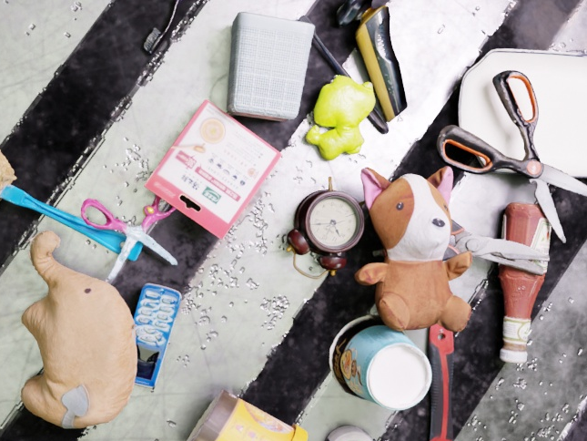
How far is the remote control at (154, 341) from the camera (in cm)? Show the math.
Opposite edges: (165, 286), (136, 383)
True size across the line of sight ≈ 12.1 cm
Apparent size = √((165 - 136)² + (383 - 286)²) = 101 px
Focal length ≈ 840 px
Depth = focal length × true size / apparent size = 840 × 12.1 / 101 = 100.6 cm
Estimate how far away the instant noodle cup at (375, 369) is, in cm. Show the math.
Opposite edges: (332, 342), (427, 393)
True size across the line of sight ≈ 13.1 cm
Apparent size = √((427 - 332)² + (393 - 342)²) = 108 px
Depth = focal length × true size / apparent size = 840 × 13.1 / 108 = 101.9 cm
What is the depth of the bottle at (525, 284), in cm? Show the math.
Opposite edges: (527, 203), (512, 363)
True size across the line of sight ≈ 20.8 cm
Apparent size = √((527 - 512)² + (363 - 203)²) = 161 px
Depth = focal length × true size / apparent size = 840 × 20.8 / 161 = 108.5 cm
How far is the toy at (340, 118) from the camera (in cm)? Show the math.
Opposite edges: (351, 78), (326, 160)
True size across the line of sight ≈ 10.6 cm
Apparent size = √((351 - 326)² + (160 - 78)²) = 86 px
Depth = focal length × true size / apparent size = 840 × 10.6 / 86 = 103.5 cm
